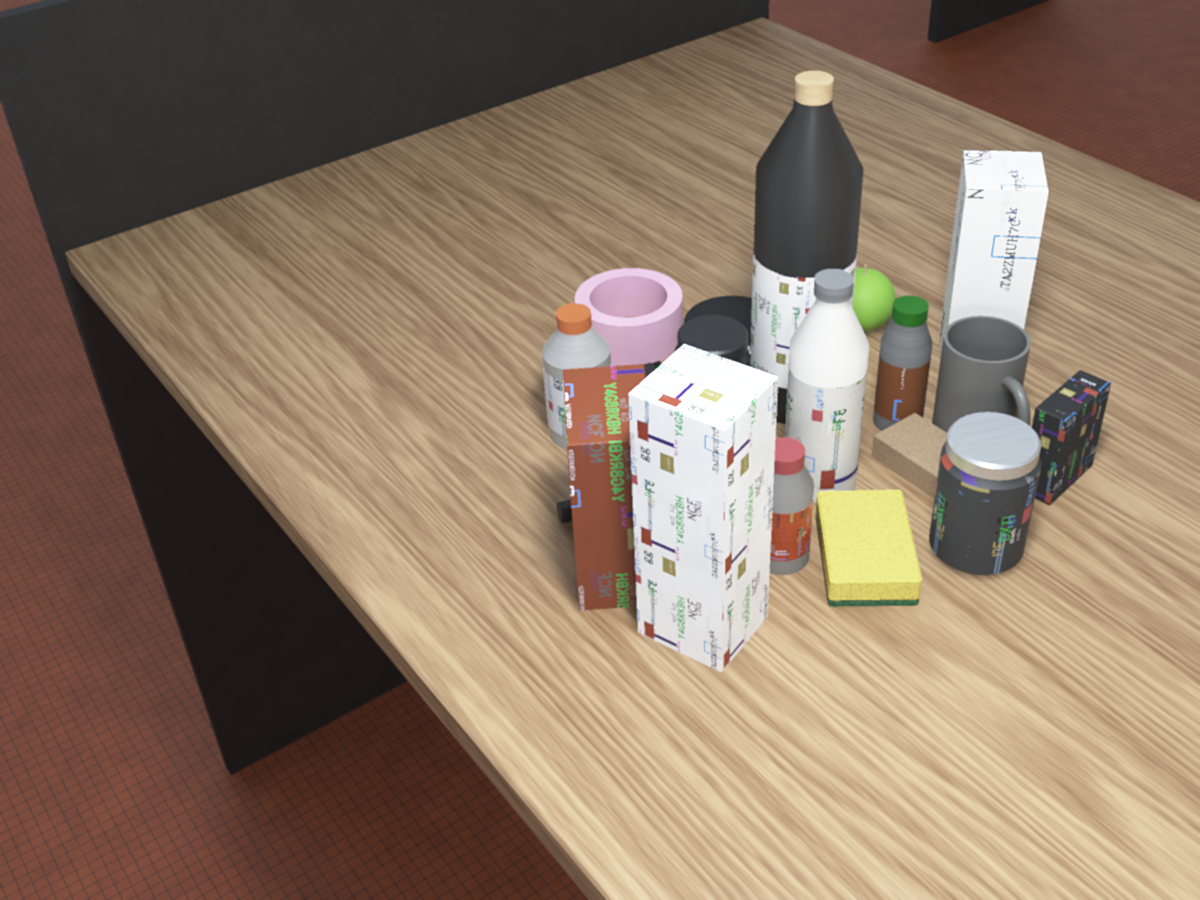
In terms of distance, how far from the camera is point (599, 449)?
38.13 inches

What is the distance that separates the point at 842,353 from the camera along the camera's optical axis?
3.495ft

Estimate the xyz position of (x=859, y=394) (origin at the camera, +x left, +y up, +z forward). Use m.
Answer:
(-0.208, 0.044, 1.097)

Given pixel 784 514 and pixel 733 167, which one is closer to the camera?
pixel 784 514

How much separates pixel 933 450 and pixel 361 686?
1.286 meters

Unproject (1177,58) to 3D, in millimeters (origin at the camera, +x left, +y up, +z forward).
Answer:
(-1698, 1151, 4030)

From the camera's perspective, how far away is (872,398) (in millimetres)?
1265

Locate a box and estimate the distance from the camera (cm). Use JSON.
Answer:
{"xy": [602, 482], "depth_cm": 98.8}

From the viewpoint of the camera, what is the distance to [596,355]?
117.3cm

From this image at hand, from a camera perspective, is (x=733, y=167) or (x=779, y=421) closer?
(x=779, y=421)

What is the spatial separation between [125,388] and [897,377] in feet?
3.196

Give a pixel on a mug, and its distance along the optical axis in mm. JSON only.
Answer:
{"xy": [982, 378], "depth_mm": 1130}

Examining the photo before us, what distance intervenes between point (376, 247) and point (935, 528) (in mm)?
737

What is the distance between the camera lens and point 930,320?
4.467 feet

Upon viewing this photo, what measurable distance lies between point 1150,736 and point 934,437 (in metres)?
0.323

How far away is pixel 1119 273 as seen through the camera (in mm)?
1414

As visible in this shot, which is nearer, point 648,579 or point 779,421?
point 648,579

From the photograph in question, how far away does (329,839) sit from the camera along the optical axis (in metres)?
2.019

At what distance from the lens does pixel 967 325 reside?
1175mm
